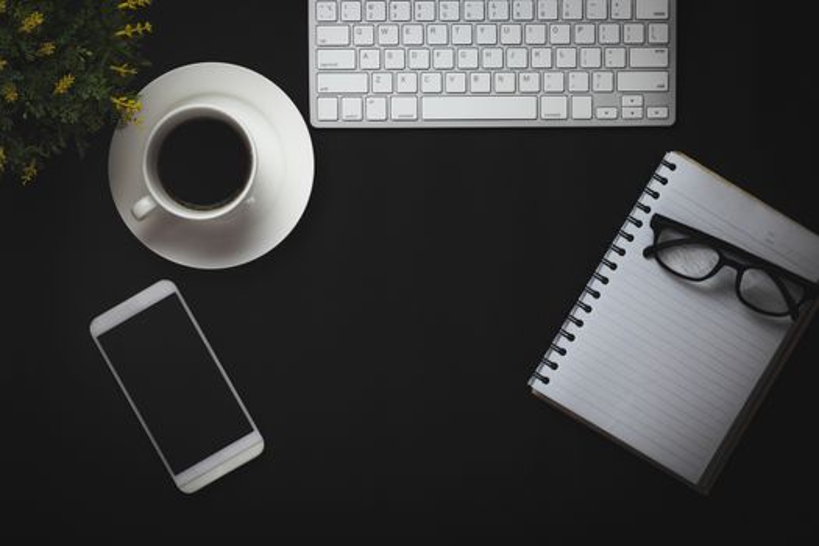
A gripper closing on the white smartphone at (177,387) needs an opening of about 7 cm.
From the image, the width of the white ceramic coffee cup at (156,183) is estimated at 8 cm.
The estimated length of the keyboard key at (479,108) is 9 cm.
The length of the black eyeglasses at (719,255) is about 13 cm.
Measured across, the white saucer at (272,170) comes to 16 cm.
The span of the white smartphone at (177,387) along its longest direction is 15 cm.
